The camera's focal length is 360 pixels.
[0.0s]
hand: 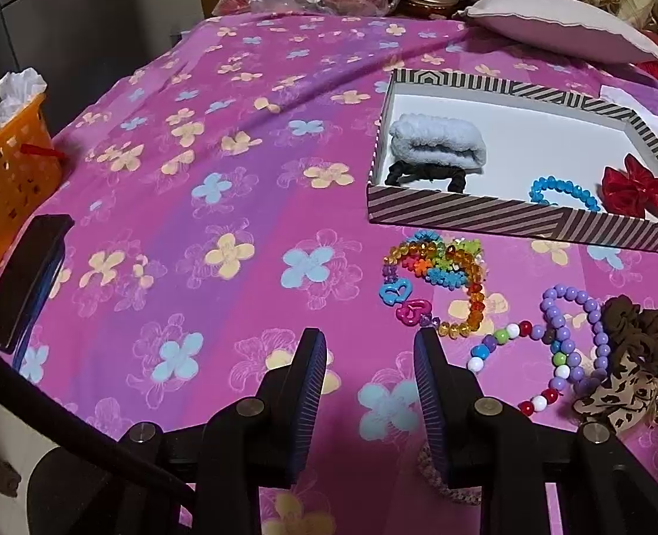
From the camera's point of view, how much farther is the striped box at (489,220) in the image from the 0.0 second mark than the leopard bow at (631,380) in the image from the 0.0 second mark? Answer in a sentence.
The striped box at (489,220) in the image from the 0.0 second mark is 115 millimetres farther back.
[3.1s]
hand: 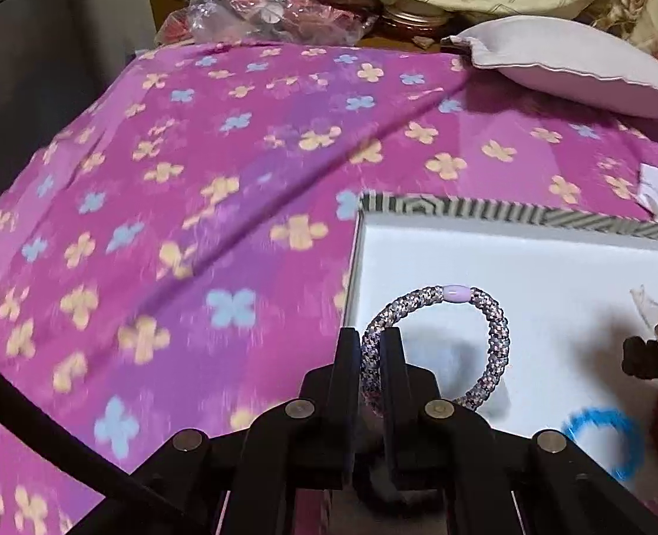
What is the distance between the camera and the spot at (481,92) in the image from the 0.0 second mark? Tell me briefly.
Roughly 368 millimetres from the viewpoint.
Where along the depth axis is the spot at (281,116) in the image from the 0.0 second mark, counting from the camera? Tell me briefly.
386 millimetres.
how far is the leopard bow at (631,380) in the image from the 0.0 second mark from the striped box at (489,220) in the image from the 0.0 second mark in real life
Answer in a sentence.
The distance is about 153 millimetres.
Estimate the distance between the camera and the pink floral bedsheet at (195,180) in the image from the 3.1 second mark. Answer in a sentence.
The camera is 347 millimetres from the pink floral bedsheet at (195,180) in the image from the 3.1 second mark.
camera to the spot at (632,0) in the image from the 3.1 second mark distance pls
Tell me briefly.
434 millimetres or so.
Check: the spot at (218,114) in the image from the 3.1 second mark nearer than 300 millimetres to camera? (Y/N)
N
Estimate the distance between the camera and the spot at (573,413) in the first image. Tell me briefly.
Around 167 millimetres.
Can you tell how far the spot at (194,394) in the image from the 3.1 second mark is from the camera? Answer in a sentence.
It's about 217 millimetres away.
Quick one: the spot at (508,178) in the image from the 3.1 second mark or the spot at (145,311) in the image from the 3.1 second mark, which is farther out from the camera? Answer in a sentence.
The spot at (508,178) in the image from the 3.1 second mark is the farther one.
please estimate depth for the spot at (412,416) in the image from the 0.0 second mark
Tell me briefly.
Maybe 185 millimetres.
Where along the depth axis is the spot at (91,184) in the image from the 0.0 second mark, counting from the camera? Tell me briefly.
Maybe 350 millimetres.
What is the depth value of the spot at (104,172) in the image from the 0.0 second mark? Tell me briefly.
357 millimetres.
